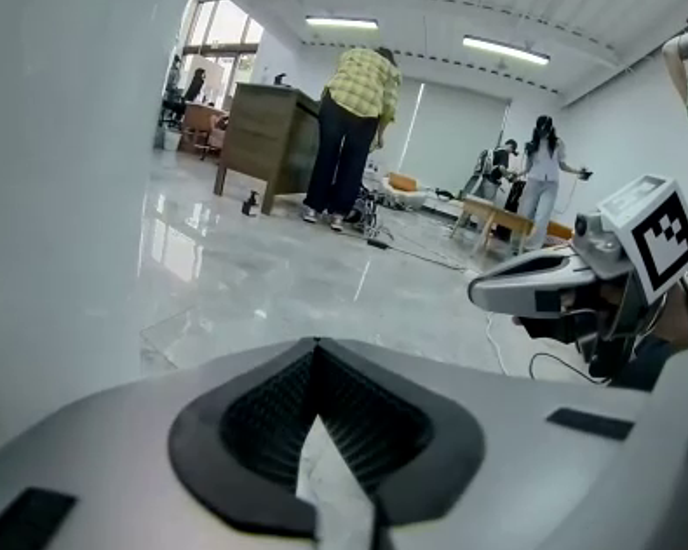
Between the spot at pixel (x=230, y=166) and the spot at pixel (x=441, y=72), the one closer to the camera is the spot at pixel (x=230, y=166).
A string stretched from the spot at pixel (x=225, y=228) to the spot at pixel (x=464, y=53) would measure 4.68 m.
Relative to the camera, the spot at pixel (x=255, y=169) sits at a depth of 1.37 m.
As for the spot at pixel (x=190, y=190) and the spot at pixel (x=371, y=7), the farther away is the spot at pixel (x=371, y=7).
The spot at pixel (x=225, y=228) sits 1.05 m from the camera.
The spot at pixel (x=464, y=53) lies at roughly 3.16 m from the camera.
Measured in 3D, the distance from the spot at pixel (x=230, y=166) to the spot at pixel (x=441, y=72) is 4.54 m.
